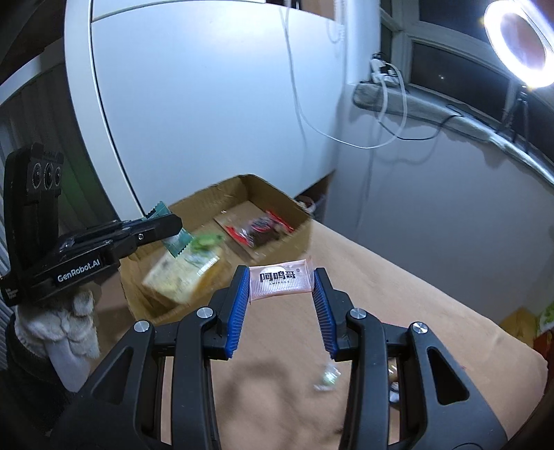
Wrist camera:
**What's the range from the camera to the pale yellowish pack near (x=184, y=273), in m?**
0.245 m

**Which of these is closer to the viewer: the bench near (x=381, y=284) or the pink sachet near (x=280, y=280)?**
the pink sachet

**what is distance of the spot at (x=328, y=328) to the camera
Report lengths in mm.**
72 mm

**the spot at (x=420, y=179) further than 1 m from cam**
nope

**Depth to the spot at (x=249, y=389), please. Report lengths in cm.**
17.2 cm

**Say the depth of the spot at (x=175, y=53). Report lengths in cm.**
21.6 cm

